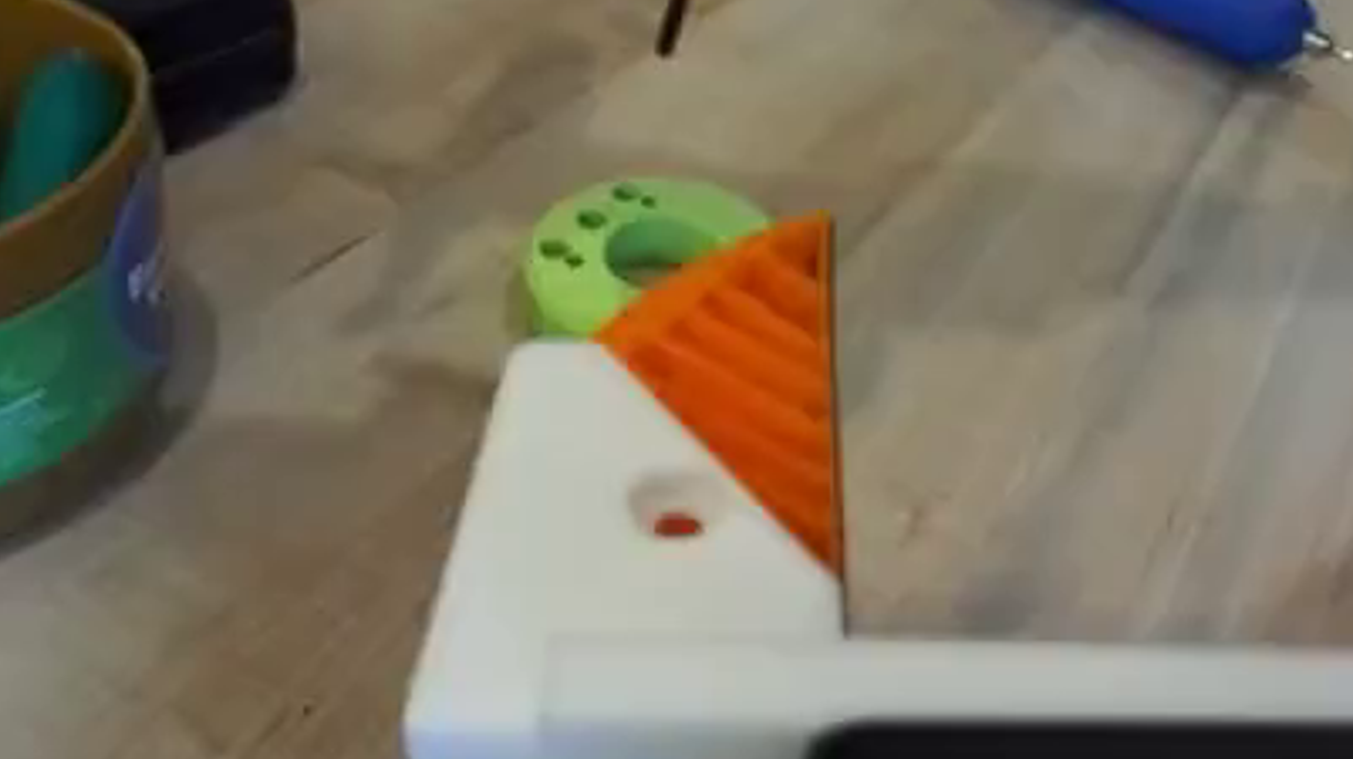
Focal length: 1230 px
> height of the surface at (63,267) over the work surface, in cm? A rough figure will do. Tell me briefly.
Measured up from the work surface, the surface at (63,267) is at 8 cm.
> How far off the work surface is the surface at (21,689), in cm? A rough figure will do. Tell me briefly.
The surface at (21,689) is 0 cm above the work surface.
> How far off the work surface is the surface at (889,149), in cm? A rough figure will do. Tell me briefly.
Measured up from the work surface, the surface at (889,149) is at 0 cm.
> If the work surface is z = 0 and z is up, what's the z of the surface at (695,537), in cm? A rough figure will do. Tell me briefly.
Relative to the work surface, the height of the surface at (695,537) is 19 cm.
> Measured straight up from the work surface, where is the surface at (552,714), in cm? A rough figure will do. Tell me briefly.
Measured up from the work surface, the surface at (552,714) is at 20 cm.
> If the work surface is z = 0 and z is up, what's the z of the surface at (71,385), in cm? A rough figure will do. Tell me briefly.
Relative to the work surface, the height of the surface at (71,385) is 5 cm.
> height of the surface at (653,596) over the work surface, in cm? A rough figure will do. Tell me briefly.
Relative to the work surface, the height of the surface at (653,596) is 19 cm.
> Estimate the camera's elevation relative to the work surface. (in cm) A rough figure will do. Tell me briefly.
The camera is 28 cm above the work surface.
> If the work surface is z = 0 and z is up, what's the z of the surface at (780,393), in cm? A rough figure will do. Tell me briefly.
Relative to the work surface, the height of the surface at (780,393) is 18 cm.
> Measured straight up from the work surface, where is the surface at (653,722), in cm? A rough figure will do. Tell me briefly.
Measured up from the work surface, the surface at (653,722) is at 20 cm.
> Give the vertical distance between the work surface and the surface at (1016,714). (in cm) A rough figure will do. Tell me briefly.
The surface at (1016,714) is 20 cm above the work surface.
